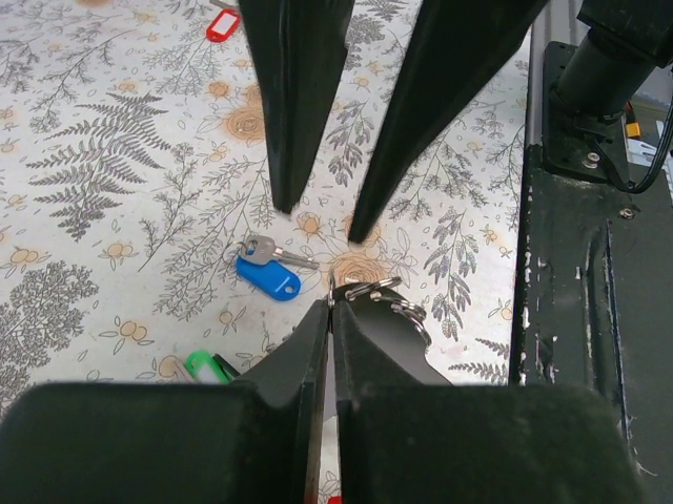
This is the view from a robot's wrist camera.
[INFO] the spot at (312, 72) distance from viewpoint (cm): 9.9
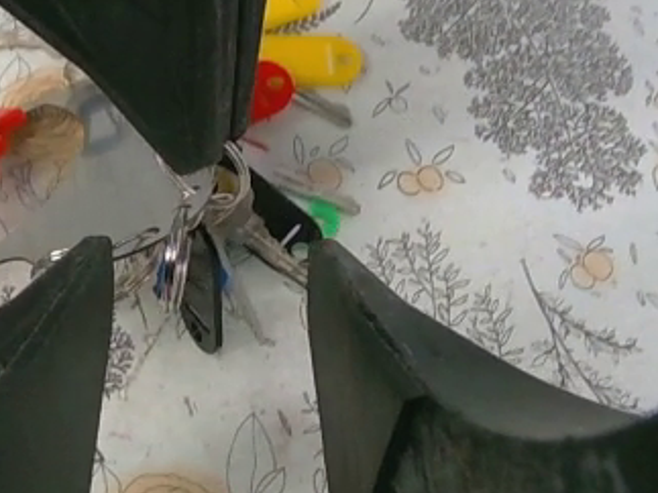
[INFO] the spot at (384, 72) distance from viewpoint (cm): 29.7
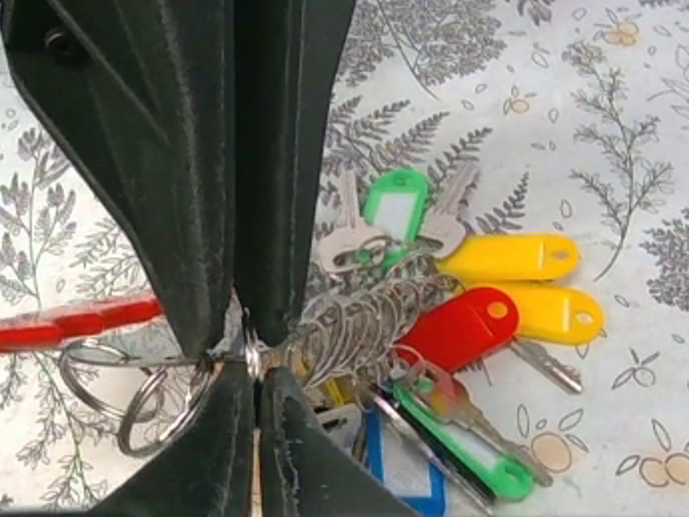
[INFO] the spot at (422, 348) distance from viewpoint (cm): 25.1
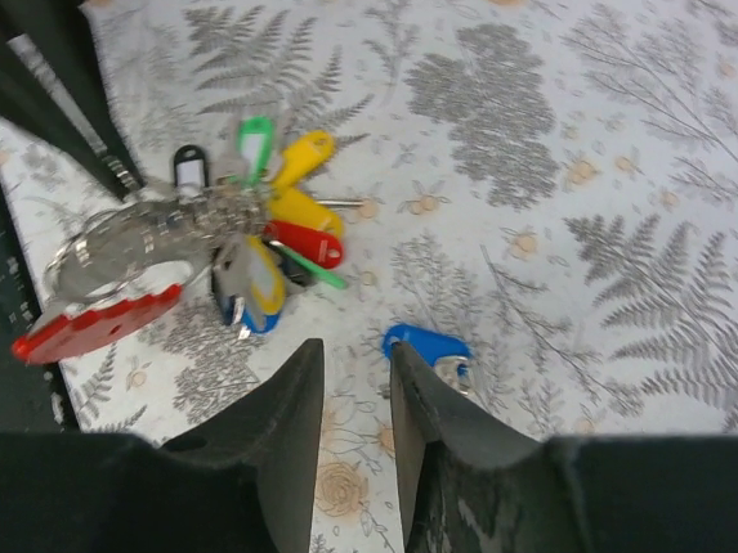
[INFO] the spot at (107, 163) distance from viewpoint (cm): 15.5
